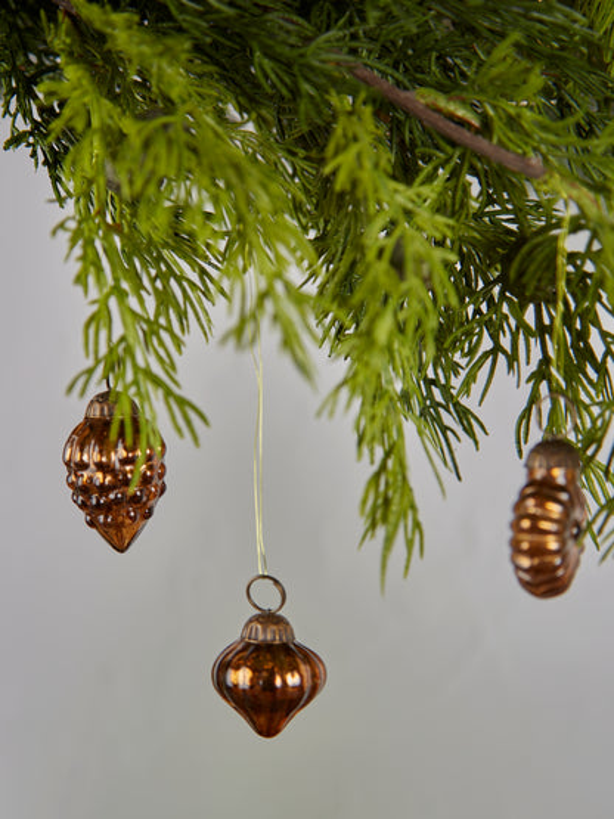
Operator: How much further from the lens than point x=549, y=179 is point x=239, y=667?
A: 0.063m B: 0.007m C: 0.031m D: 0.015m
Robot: A
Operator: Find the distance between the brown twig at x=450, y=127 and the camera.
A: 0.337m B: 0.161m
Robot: A
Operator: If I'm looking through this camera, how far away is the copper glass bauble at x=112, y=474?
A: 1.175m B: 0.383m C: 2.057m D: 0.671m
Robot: B
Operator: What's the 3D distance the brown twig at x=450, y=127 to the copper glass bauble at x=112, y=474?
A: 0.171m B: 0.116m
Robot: B
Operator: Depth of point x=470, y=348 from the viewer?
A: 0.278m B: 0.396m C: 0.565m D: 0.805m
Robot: B
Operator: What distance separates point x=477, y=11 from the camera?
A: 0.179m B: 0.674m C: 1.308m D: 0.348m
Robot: D
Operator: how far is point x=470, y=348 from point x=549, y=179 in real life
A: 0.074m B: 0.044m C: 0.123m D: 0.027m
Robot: A
